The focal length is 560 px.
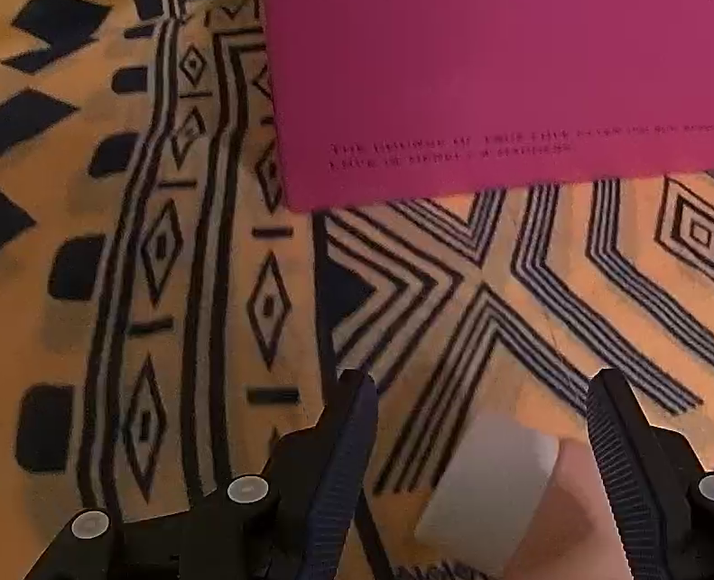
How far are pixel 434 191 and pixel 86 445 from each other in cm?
15.9

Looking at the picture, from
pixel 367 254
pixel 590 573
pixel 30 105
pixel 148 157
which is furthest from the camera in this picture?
pixel 30 105

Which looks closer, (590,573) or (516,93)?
(590,573)

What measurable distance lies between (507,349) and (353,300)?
54 mm

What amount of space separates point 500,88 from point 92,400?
172 millimetres

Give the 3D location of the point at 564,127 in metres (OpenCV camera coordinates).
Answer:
(0.078, -0.062, 0.194)

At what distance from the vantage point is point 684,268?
7.63 inches

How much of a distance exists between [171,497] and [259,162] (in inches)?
5.54

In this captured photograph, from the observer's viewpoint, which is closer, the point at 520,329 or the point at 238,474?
the point at 238,474

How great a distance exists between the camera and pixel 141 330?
18.4 centimetres

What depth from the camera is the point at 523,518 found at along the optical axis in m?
0.14

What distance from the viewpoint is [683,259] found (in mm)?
197

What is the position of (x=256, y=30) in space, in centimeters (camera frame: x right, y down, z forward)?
(-6.7, -15.3, 30.8)

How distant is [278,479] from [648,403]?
131 millimetres

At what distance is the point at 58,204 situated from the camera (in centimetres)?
22.0

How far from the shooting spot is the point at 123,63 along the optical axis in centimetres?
29.1

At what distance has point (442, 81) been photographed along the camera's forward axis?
0.561 feet

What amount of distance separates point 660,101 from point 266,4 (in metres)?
0.15

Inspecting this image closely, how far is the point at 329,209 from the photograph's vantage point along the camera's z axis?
217mm

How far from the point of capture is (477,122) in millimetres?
187

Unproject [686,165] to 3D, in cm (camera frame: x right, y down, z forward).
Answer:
(15.3, -5.8, 22.3)

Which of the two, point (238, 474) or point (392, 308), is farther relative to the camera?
point (392, 308)

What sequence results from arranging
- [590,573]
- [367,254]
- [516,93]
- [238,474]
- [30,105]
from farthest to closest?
[30,105] → [367,254] → [516,93] → [238,474] → [590,573]
